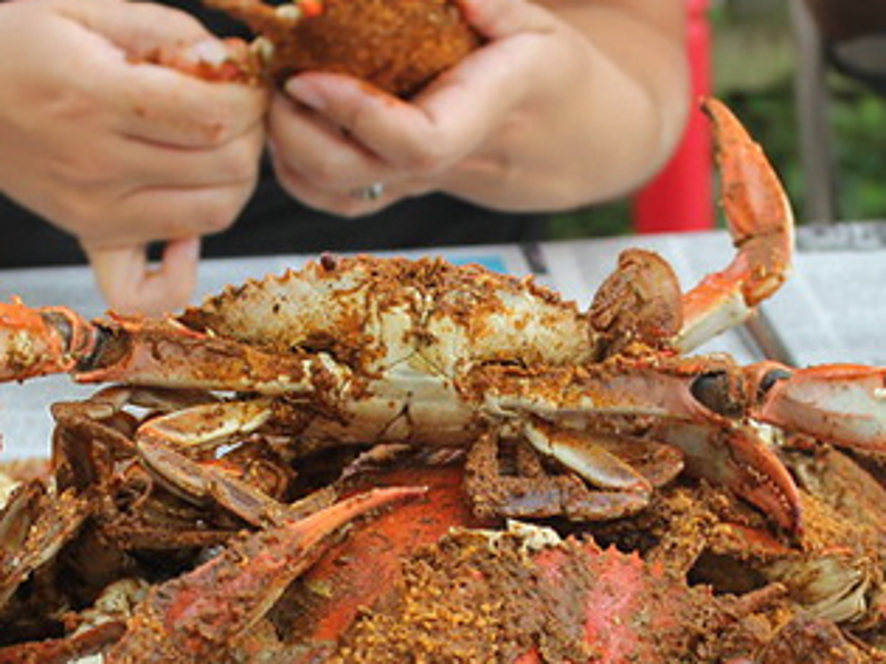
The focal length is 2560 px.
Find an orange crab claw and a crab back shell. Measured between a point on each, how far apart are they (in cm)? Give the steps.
Orange crab claw: at (203, 626), depth ≈ 59.9 cm
Crab back shell: at (403, 316), depth ≈ 65.2 cm
Difference across the image ≈ 8.9 cm
Depth difference = 65.2 − 59.9 = 5.3 cm
Straight-line distance = √(difference across the image² + depth difference²) = √(8.9² + 5.3²) = 10.4 cm
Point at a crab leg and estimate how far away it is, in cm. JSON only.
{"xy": [743, 398], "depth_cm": 64.9}
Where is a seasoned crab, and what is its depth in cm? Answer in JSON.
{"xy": [510, 372], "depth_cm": 65.7}
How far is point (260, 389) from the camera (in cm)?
65.4
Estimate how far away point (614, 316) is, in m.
0.663
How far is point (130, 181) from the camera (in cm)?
88.5
